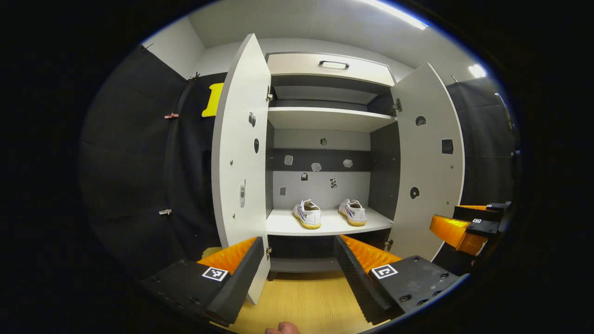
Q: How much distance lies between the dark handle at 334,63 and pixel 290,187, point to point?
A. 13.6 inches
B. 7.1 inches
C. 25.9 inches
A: C
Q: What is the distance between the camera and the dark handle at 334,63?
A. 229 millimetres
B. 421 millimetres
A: B
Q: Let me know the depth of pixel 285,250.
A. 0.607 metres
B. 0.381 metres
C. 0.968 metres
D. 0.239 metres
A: A
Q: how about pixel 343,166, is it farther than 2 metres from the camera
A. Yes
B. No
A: B
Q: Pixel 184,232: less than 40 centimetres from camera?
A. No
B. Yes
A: A
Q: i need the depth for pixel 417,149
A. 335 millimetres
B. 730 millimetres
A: A
